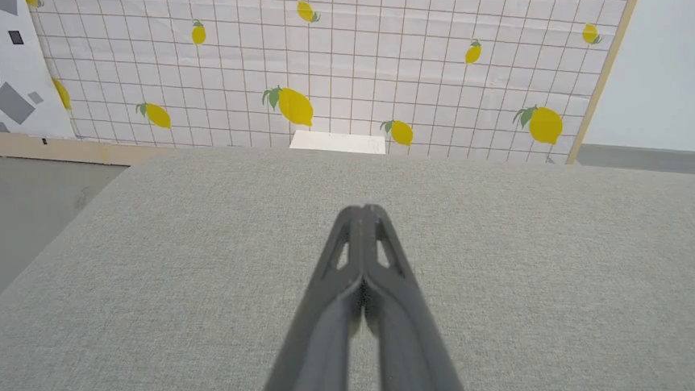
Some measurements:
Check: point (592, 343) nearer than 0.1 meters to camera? No
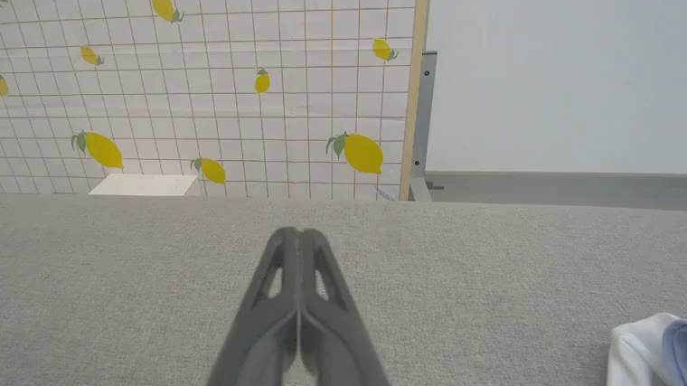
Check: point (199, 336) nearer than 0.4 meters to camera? Yes
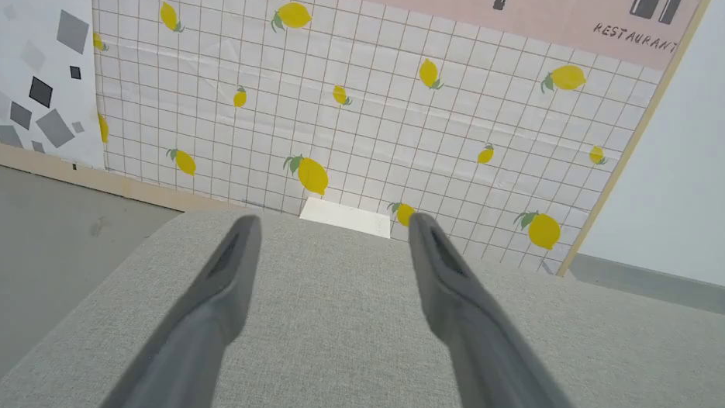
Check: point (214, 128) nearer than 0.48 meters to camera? No
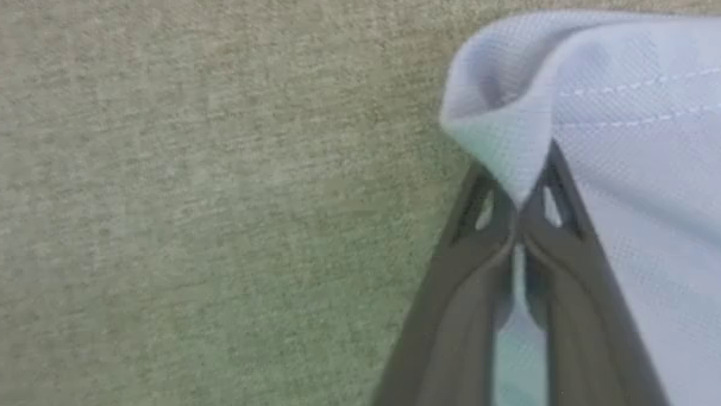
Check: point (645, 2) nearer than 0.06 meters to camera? No
